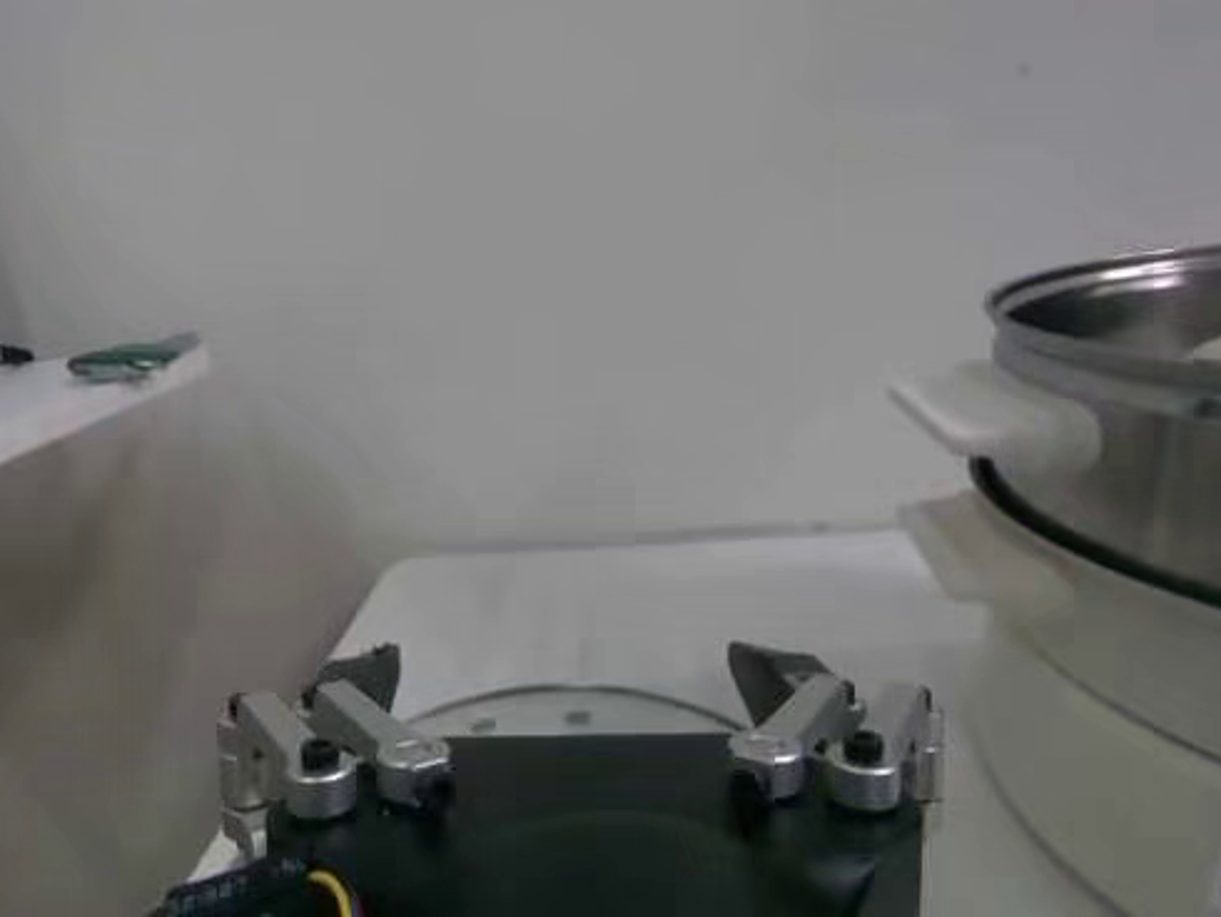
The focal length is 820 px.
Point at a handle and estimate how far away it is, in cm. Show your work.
Location: (990, 414)
Endpoints: (910, 381), (1095, 463)
Size in the image = √((1095 - 910)² + (463 - 381)²) = 202 px
Physical size ≈ 7.7 cm
Depth = focal length · physical size / size in the image = 820 · 7.7 / 202 = 31.3 cm
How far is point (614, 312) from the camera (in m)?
0.629
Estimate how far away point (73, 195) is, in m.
0.663
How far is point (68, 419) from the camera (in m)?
0.436
